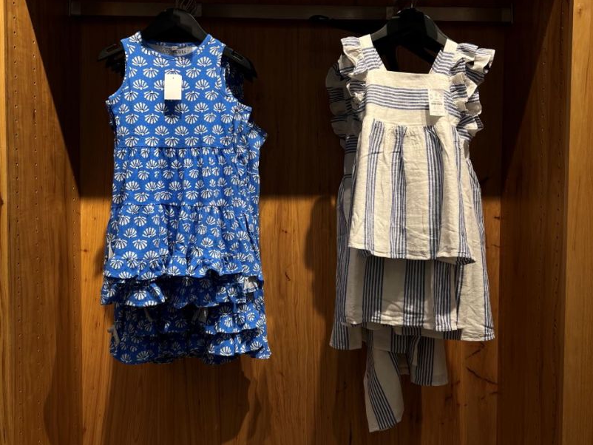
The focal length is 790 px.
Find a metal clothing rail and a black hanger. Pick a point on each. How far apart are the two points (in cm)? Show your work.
Metal clothing rail: at (293, 12), depth ≈ 188.3 cm
Black hanger: at (174, 32), depth ≈ 180.8 cm
Gap in the image plane ≈ 27.8 cm
Depth gap = 188.3 - 180.8 = 7.5 cm
Total distance = √(gap in the image plane² + depth gap²) = √(27.8² + 7.5²) = 28.8 cm
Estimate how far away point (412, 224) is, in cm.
162.2
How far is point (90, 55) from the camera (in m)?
1.929
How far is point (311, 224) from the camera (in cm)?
196.8
